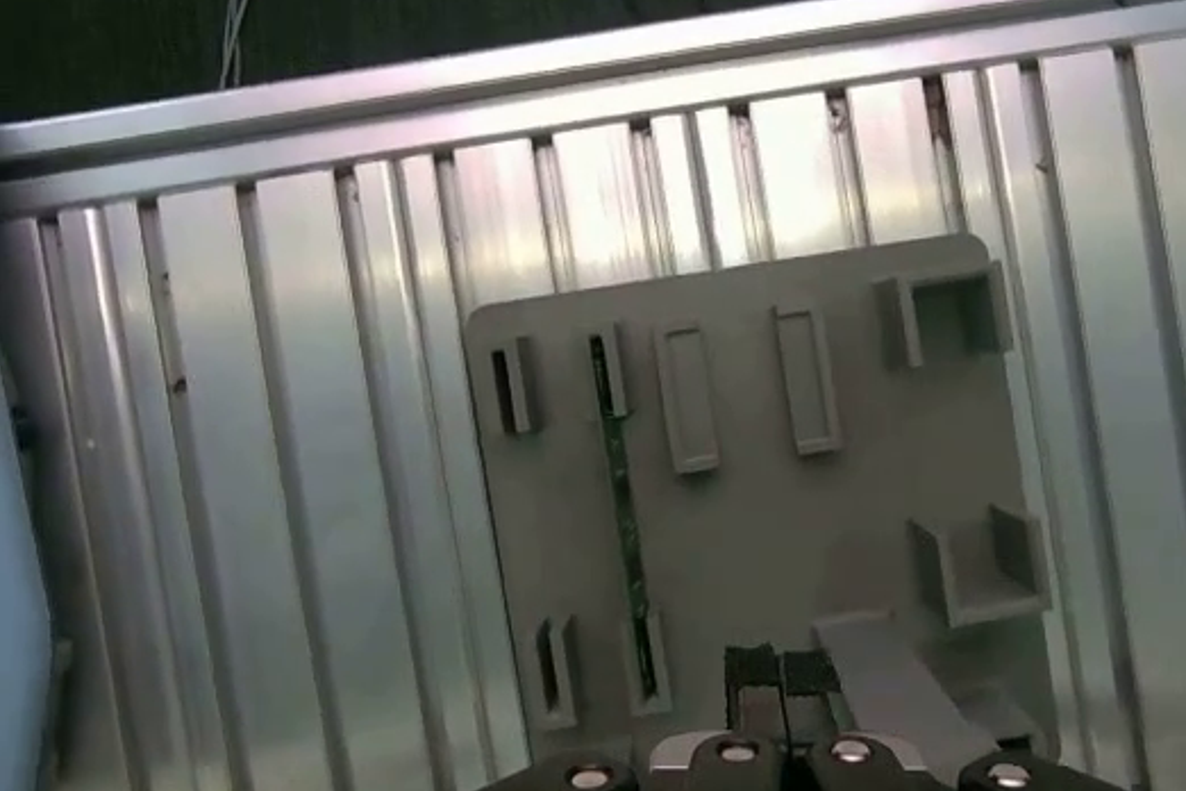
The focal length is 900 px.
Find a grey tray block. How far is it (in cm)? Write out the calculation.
Position in the image: (791, 453)
Edge pixels: (498, 538), (1016, 456)
Span in pixels = sqrt((1016 - 498)^2 + (538 - 456)^2) = 524 px
Physical span ≈ 20.5 cm
Depth = focal length * physical span / span in pixels = 900 * 20.5 / 524 = 35.2 cm
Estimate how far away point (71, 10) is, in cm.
119.0
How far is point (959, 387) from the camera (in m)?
0.353
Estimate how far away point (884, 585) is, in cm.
35.1
